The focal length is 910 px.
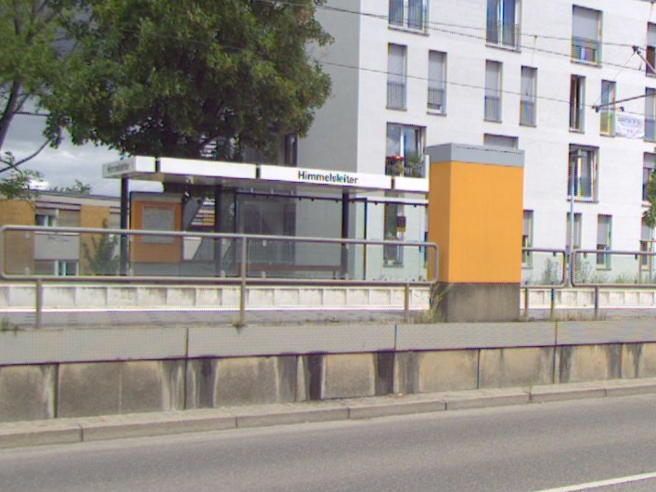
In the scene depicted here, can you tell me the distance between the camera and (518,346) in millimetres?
10949

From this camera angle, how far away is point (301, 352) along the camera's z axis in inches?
375

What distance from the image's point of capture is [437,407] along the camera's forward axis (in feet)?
31.8

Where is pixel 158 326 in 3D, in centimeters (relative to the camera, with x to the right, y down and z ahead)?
(-158, 73, 872)

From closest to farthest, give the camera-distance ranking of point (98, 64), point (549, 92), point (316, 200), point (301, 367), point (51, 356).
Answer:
point (51, 356)
point (301, 367)
point (98, 64)
point (316, 200)
point (549, 92)

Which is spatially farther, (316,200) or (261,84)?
(316,200)

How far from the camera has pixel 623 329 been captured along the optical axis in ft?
39.0

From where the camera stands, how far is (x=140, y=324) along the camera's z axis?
907cm

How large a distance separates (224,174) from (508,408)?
12213 mm

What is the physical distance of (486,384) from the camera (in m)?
10.7

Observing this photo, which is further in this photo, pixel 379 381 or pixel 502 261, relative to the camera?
pixel 502 261

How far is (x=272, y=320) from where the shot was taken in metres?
9.39

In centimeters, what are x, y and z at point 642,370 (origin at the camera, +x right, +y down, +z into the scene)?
(428, 162, 1211)

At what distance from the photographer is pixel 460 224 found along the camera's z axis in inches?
418

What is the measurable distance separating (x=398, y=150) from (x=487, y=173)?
2624 centimetres

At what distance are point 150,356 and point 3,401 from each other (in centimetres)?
134

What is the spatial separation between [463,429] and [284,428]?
172 cm

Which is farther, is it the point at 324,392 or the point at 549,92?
the point at 549,92

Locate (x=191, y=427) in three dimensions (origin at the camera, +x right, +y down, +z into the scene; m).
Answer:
(-1.23, 1.59, 8.38)

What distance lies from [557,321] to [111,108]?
14.6 m

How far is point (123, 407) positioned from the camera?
28.4ft

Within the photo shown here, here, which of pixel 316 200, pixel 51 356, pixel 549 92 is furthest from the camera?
pixel 549 92

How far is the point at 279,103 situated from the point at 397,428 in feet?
48.7
